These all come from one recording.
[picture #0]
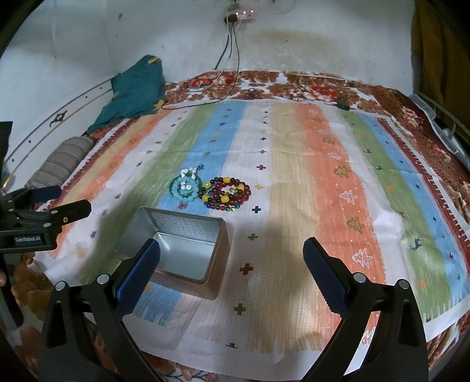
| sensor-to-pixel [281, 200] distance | 32.4 cm |
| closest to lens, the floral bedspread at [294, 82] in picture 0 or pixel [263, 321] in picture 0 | Pixel [263, 321] in picture 0 |
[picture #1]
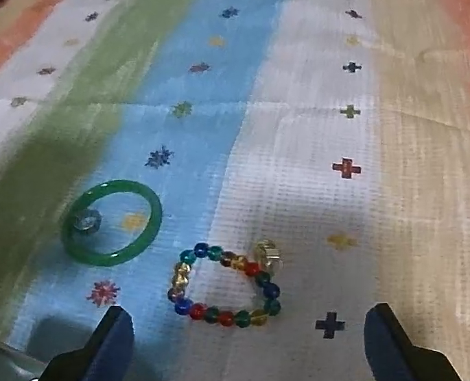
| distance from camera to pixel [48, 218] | 29.9 cm |
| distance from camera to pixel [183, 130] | 33.9 cm |
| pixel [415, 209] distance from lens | 26.0 cm |
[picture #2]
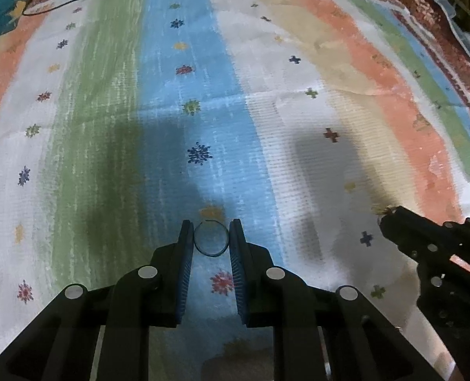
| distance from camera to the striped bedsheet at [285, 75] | 26.7 cm |
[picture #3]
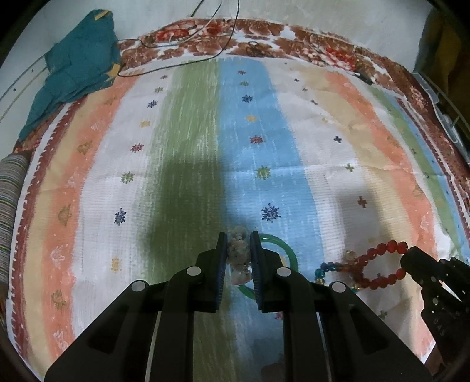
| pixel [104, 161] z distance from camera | 22.9 cm |
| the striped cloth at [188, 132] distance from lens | 26.4 cm |
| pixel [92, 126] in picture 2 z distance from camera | 21.4 cm |
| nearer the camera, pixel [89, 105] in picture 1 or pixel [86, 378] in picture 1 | Pixel [86, 378] in picture 1 |
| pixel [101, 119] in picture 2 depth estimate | 21.9 cm |
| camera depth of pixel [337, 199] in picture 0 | 31.4 cm |
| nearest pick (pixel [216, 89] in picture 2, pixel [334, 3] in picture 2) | Pixel [216, 89] in picture 2 |
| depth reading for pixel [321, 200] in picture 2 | 21.8 cm |
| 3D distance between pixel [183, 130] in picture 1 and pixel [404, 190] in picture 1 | 17.7 cm |
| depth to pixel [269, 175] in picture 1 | 29.4 cm |
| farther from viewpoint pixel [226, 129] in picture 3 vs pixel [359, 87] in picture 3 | Pixel [359, 87] in picture 3 |
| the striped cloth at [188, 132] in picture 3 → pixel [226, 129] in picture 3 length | 6.0 cm |
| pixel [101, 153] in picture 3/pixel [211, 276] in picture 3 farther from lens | Pixel [101, 153] in picture 3 |
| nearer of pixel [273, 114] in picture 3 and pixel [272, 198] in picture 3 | Pixel [272, 198] in picture 3 |
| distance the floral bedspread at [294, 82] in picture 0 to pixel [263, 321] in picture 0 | 97.2 cm |
